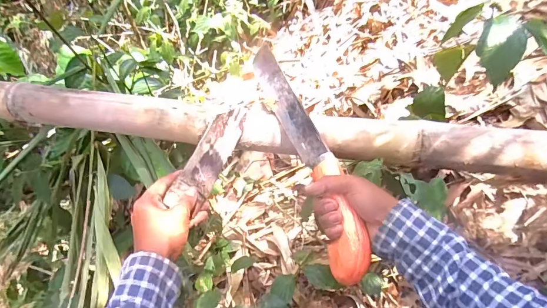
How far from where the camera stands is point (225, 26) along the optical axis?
5.771ft

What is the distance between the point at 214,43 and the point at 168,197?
5.173 feet

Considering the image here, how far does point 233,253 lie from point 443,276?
0.748 meters

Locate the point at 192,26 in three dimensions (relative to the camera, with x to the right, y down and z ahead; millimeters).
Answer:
(-449, -707, 1897)

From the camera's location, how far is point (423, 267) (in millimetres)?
365

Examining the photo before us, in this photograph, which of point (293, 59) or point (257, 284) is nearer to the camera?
point (257, 284)

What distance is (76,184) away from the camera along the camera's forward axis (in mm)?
730

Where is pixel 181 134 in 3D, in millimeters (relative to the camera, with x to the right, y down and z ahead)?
(-149, -32, 553)

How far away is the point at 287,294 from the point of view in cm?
66.0

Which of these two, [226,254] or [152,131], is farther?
[226,254]

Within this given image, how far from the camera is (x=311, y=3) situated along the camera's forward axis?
165.9 centimetres

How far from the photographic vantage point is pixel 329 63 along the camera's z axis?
1470mm

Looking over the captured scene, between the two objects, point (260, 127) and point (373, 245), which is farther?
point (260, 127)

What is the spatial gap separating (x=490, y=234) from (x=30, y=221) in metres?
1.117

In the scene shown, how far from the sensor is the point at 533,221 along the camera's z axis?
2.270ft

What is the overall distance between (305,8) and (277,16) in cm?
14.2

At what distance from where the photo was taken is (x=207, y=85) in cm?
195.8

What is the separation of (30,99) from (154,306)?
1.517ft

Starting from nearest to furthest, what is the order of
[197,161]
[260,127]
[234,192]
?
[197,161]
[260,127]
[234,192]

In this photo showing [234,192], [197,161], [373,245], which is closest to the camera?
[373,245]

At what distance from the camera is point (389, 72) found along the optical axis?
1.025 metres

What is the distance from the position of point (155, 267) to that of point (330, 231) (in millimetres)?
199

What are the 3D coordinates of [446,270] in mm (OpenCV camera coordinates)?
(177, 119, 350)
